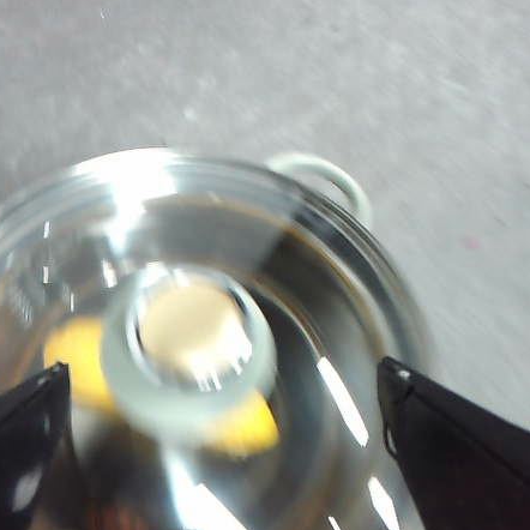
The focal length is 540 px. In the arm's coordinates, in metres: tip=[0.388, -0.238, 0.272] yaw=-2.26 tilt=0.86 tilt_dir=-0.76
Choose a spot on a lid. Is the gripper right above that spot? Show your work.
Lid: at (222, 312)
Spot straight below the gripper: (197, 489)
Error right in the image ≈ 0.003 m
Error up in the image ≈ 0.043 m
Image right, in the arm's axes = (cos(yaw), sin(yaw)) = (cos(-2.26), sin(-2.26)) = (-0.636, -0.772)
Image up, in the arm's axes = (-sin(yaw), cos(yaw)) = (0.772, -0.636)
Move = error right · image right + error up · image up = 0.003 · (-0.636, -0.772) + 0.043 · (0.772, -0.636) = (0.031, -0.030) m
Target = tip + move = (0.388, -0.238) + (0.031, -0.030) = (0.419, -0.268) m
Length of the move = √(0.031² + (-0.030)²) = 0.043 m
Lined up (within 0.02 m)? 0.043 ≥ 0.02, so no
